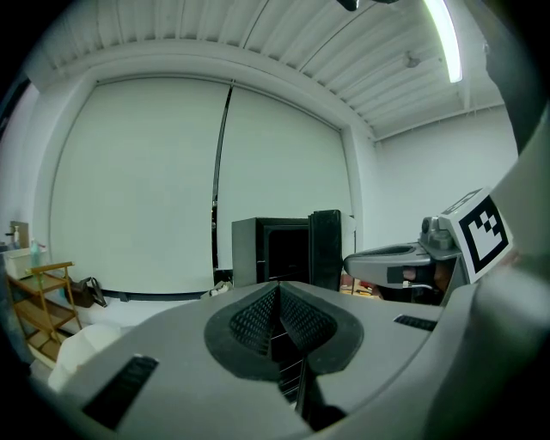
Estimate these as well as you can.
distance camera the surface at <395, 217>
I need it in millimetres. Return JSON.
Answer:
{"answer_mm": 1857}
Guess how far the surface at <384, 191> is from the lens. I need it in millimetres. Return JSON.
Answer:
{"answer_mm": 2018}
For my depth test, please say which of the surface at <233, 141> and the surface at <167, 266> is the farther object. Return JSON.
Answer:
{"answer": "surface at <233, 141>"}
